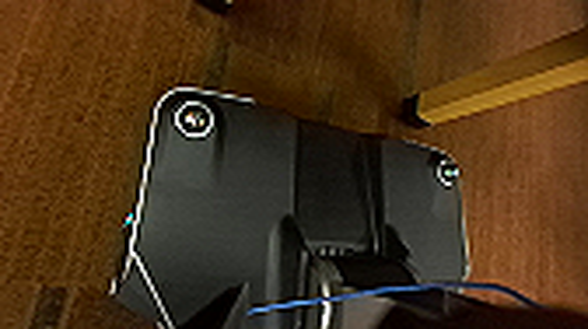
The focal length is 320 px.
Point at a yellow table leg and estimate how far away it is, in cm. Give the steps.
Pixel: (498, 82)
Edges: (499, 65), (513, 100)
Span in pixels = √((513 − 499)² + (100 − 65)²) = 38 px
Real span ≈ 10.0 cm
Distance = focal length × real span / span in pixels = 320 × 10.0 / 38 = 84.2 cm
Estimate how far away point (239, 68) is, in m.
0.829
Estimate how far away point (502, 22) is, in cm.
139.0
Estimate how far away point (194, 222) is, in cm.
45.8
